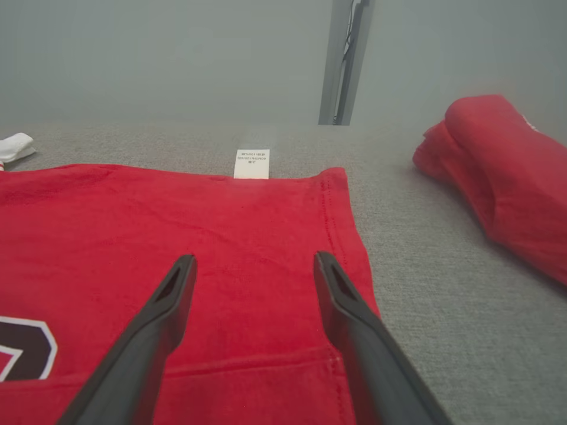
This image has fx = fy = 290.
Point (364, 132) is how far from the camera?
The camera is 33.1cm from point (364, 132).
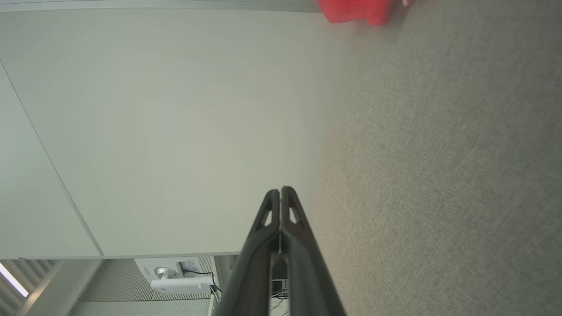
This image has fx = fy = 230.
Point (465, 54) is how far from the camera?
The camera is 15.2cm from point (465, 54).
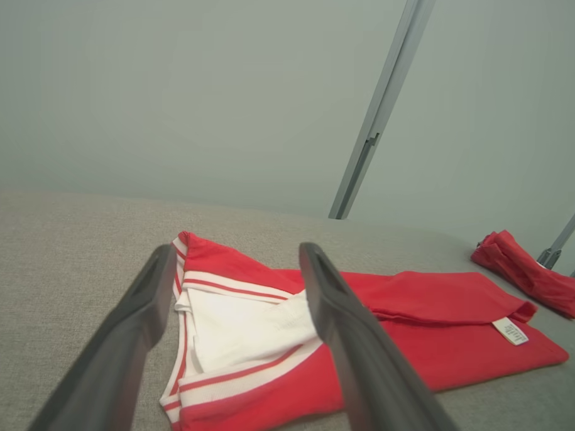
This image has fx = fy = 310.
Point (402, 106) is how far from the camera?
The camera is 87.8cm from point (402, 106).
